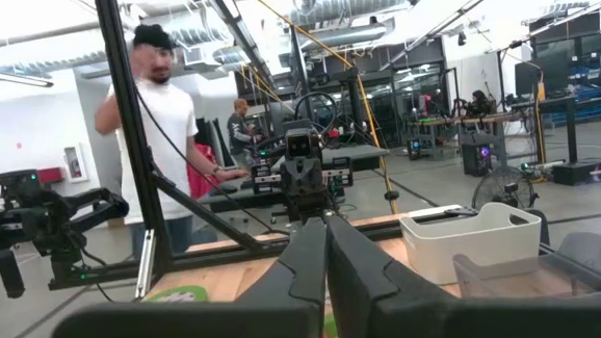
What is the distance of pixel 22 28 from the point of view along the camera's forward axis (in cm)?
398.7

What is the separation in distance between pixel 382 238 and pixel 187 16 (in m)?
4.129

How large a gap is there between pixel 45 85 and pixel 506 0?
22.708 feet

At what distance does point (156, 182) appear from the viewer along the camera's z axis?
753 millimetres

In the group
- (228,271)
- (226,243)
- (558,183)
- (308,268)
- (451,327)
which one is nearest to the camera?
(451,327)

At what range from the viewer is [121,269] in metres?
0.780

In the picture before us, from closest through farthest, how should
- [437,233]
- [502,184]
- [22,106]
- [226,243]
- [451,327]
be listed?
[451,327], [437,233], [226,243], [502,184], [22,106]

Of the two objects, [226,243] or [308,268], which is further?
[226,243]

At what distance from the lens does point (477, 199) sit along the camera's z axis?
2.704m

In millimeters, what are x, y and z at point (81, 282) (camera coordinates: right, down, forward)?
(-511, 265, 770)

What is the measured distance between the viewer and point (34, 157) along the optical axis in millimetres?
4749

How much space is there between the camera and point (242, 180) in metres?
1.519

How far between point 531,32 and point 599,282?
5.980 meters

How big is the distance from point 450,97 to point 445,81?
284mm

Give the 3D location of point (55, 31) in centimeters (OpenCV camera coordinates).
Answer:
(-304.6, -170.7, 413.9)

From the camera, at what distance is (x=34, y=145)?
186.84 inches

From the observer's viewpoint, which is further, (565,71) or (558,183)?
(565,71)

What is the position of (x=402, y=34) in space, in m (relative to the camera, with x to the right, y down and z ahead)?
(1.649, -2.161, 5.502)

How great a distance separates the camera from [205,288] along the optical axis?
64.8 cm

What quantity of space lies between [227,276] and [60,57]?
17.181ft

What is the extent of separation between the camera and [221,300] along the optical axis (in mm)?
595

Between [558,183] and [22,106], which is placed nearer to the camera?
[558,183]

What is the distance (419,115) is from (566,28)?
7.811ft
